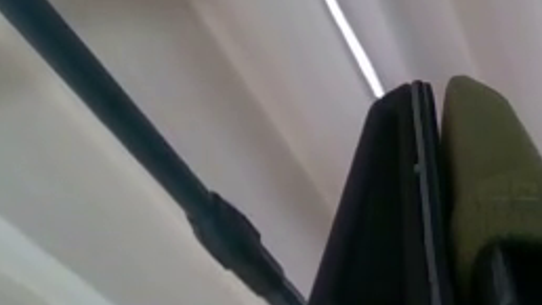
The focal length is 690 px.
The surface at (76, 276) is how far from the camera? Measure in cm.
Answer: 88.1 cm
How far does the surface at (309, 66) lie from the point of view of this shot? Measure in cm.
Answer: 73.6 cm
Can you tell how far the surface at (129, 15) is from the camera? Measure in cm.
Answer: 64.5 cm
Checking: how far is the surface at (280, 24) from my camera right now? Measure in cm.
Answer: 69.6 cm
